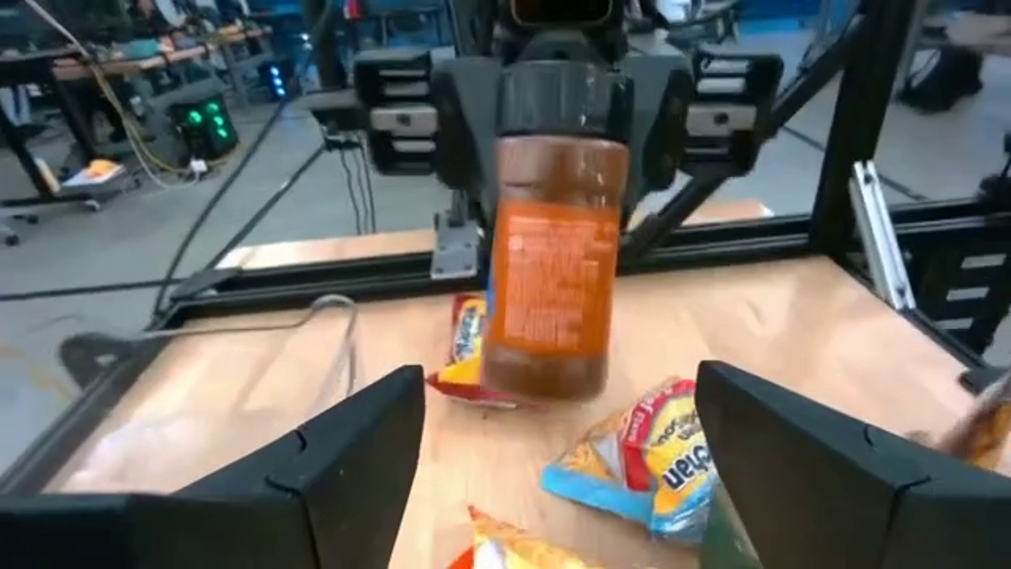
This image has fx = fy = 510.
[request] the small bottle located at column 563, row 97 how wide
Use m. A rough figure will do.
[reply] 0.03 m.
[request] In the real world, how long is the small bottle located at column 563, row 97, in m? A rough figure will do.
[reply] 0.09 m.
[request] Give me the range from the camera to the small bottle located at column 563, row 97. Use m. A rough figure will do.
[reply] 0.14 m.
